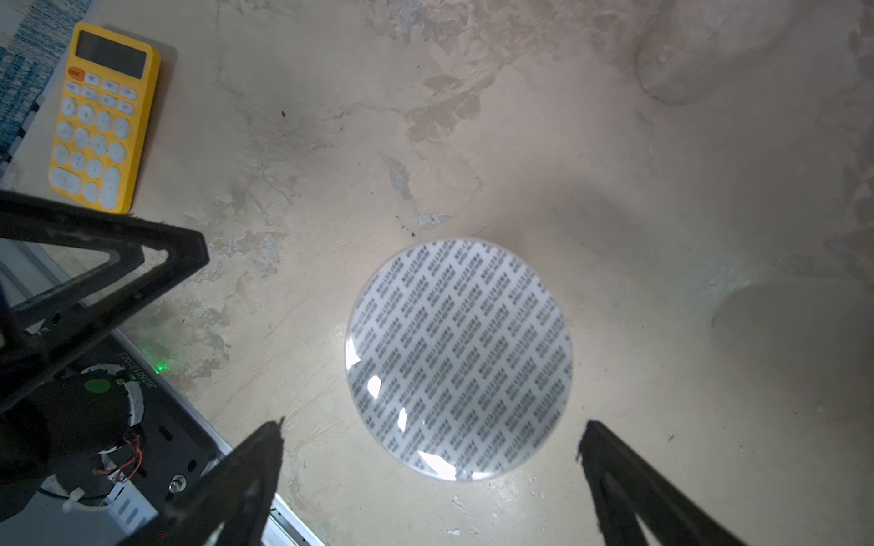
Advising a photographer using on-camera flash on two matching objects: which risks being underexposed, the yellow calculator or the round grey-printed lid?
A: the yellow calculator
B: the round grey-printed lid
A
Panning which way, left or right, would be a mistake if you want the yellow calculator centred in the shot?
A: left
B: right
B
Suppose a haze effect is added that grows stronger toward the top of the picture; which of the round grey-printed lid or the yellow calculator looks hazier?
A: the round grey-printed lid
B: the yellow calculator
B
If the round grey-printed lid were pushed straight toward the yellow calculator, which way would it move from the camera's view, left or right?
A: left
B: right
A
Relative to the yellow calculator, does the round grey-printed lid belong to the background or the foreground of the shot?
A: the background
B: the foreground
B
